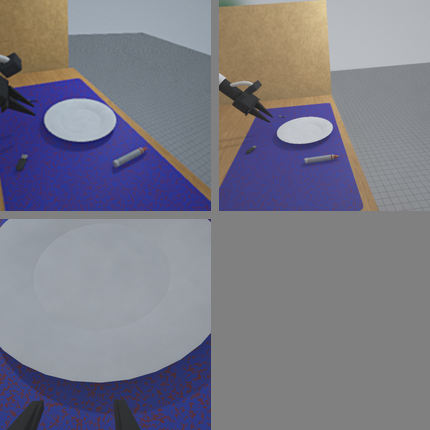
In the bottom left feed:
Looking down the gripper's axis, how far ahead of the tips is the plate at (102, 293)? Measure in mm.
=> 110
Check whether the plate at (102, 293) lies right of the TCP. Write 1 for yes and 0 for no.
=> 1
